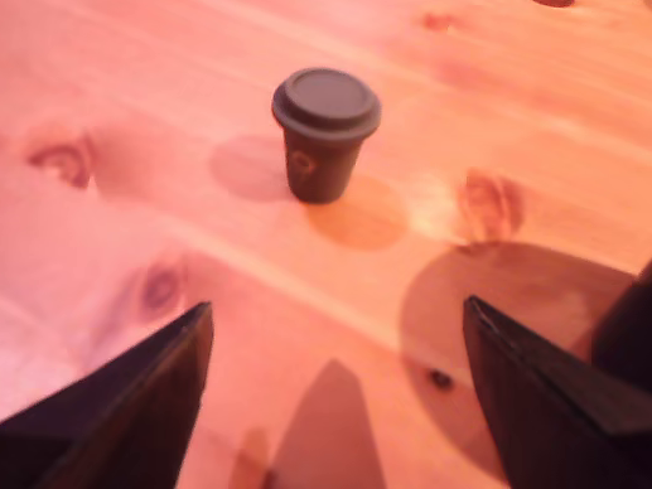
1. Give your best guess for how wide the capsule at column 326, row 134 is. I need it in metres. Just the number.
0.033
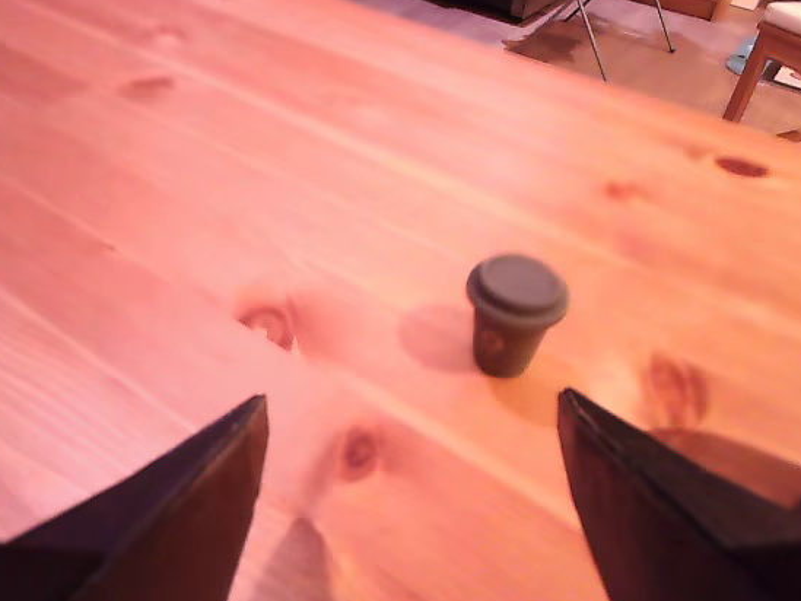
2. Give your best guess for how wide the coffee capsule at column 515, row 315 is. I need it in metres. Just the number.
0.032
